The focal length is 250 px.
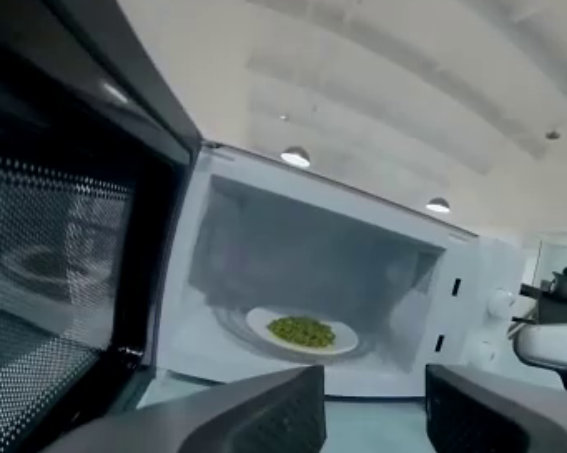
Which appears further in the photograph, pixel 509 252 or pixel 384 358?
pixel 384 358

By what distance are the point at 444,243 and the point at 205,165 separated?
0.908ft

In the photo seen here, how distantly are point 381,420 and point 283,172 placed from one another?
305mm

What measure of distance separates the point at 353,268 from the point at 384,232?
265 millimetres

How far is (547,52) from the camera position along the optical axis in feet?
4.64

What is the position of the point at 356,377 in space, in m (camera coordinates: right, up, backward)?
(0.077, -0.183, -0.265)

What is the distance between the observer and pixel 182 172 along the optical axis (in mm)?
222

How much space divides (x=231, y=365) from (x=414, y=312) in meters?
0.24

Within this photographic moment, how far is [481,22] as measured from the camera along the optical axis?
1.69 metres

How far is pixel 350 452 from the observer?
0.613ft

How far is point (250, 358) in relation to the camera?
0.884 ft

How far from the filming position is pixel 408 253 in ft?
1.14

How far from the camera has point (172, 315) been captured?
0.836 ft

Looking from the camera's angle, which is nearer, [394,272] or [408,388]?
[408,388]

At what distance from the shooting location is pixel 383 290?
1.321 ft

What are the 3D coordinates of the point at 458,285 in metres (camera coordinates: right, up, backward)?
(0.217, -0.076, -0.260)

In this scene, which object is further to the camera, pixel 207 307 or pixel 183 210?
pixel 207 307

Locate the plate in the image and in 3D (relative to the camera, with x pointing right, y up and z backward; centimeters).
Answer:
[346,340], at (8.1, -16.2, -32.7)
